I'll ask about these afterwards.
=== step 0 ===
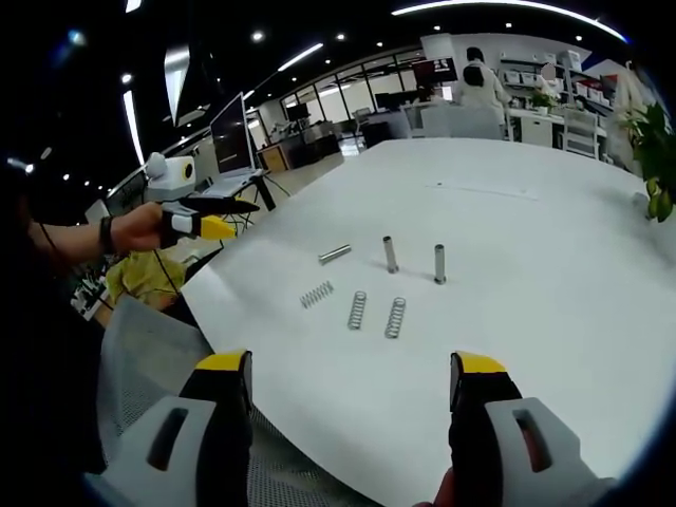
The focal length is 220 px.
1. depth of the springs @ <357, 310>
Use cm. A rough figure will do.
29 cm
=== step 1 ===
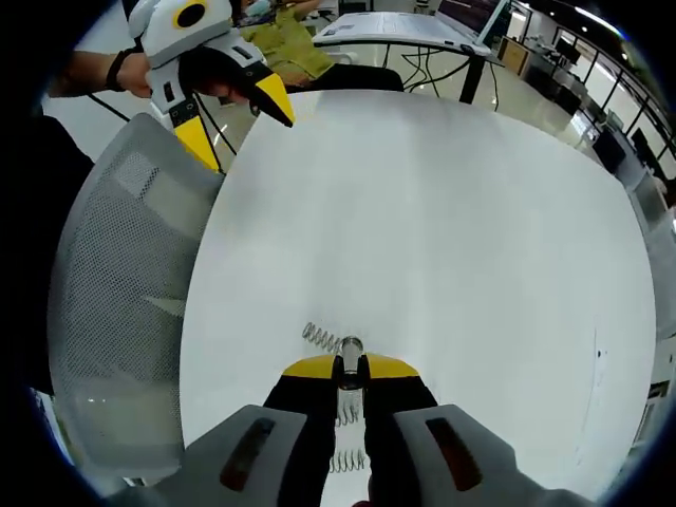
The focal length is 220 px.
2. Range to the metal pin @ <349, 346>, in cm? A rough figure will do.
14 cm
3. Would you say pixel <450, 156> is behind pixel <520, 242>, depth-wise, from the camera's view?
Yes
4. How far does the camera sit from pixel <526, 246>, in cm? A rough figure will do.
22 cm
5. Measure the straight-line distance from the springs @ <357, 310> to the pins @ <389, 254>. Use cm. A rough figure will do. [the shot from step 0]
9 cm
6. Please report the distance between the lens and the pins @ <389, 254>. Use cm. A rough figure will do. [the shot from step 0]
31 cm
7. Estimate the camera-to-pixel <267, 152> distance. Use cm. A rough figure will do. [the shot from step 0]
454 cm
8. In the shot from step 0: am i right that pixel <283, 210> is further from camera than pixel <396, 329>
Yes
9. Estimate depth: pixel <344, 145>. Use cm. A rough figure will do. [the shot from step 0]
490 cm
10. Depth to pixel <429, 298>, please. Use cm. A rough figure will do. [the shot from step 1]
20 cm
